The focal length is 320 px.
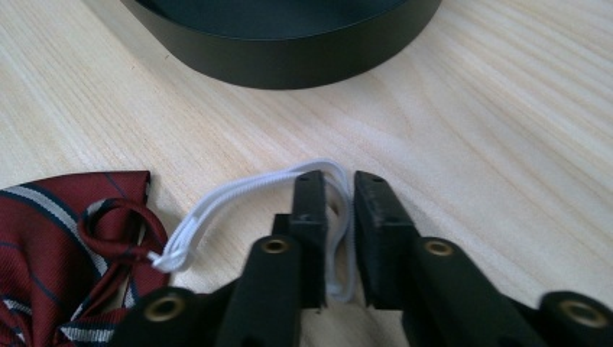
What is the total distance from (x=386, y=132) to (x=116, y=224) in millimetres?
104

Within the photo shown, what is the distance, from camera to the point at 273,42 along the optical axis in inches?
3.99

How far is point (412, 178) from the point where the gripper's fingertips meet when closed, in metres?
0.031

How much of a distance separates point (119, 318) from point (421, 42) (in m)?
0.152

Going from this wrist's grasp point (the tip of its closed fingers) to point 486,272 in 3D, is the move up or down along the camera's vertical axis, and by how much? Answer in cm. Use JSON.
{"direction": "down", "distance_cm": 2.6}

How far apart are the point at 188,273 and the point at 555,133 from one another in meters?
0.145

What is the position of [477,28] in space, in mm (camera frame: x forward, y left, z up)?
(135, -74, 63)

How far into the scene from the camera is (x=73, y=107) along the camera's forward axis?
13.3cm

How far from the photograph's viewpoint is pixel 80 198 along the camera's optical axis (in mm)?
111

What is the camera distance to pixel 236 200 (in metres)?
0.116

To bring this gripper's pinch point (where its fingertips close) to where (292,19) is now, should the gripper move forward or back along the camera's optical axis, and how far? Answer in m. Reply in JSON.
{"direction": "forward", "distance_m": 0.026}

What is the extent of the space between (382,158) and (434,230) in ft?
0.103

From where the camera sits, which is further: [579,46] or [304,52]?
[579,46]

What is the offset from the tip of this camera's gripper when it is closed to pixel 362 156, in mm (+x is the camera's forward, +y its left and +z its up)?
(7, -12, 13)

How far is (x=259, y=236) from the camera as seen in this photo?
0.111 meters

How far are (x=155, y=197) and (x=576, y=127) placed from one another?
0.161m

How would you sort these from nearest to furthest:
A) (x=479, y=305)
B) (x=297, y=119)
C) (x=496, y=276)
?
(x=479, y=305) → (x=496, y=276) → (x=297, y=119)

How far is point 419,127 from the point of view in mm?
122

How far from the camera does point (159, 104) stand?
0.429 ft

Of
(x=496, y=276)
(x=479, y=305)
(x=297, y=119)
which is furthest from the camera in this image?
(x=297, y=119)

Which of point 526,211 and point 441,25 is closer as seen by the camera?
point 526,211

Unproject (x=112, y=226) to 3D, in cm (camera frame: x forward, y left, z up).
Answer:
(10.9, 6.8, -1.9)

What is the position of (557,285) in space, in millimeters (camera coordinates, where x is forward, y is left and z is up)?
(101, -81, -36)

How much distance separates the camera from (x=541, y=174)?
11.3 centimetres

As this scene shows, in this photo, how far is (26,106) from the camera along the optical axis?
0.134 m
